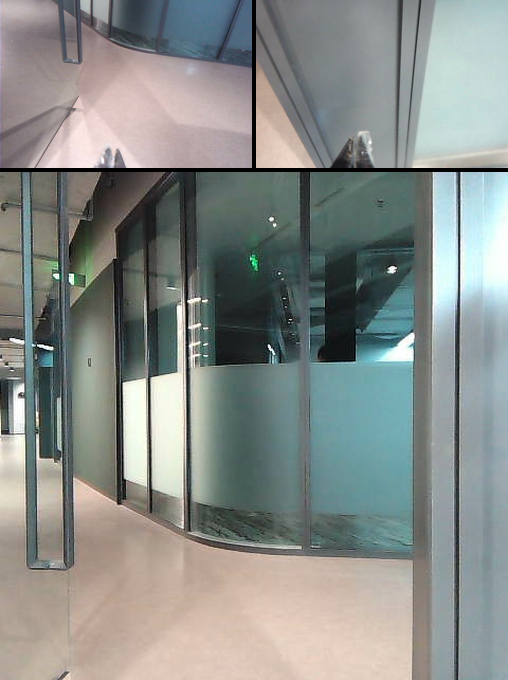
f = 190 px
The distance from the fingertips to the grey frame post @ column 410, row 62 is 289 mm.
